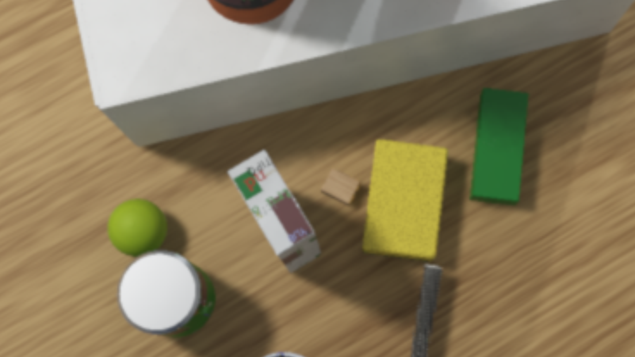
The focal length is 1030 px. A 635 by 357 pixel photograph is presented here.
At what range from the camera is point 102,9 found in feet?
3.021

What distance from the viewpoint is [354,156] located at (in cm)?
105.5

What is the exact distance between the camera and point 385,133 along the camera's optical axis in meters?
1.058

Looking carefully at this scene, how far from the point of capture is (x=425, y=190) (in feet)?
3.303

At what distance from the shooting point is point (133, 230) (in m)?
0.993

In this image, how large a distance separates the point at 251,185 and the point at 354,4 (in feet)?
0.618

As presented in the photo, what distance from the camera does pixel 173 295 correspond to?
0.926 m

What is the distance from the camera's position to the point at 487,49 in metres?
1.017

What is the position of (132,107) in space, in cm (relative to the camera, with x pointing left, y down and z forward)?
(16.4, -6.3, 92.5)

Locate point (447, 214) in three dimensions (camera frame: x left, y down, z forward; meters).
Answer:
(-0.132, 0.037, 1.041)

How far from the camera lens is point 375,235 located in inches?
39.40
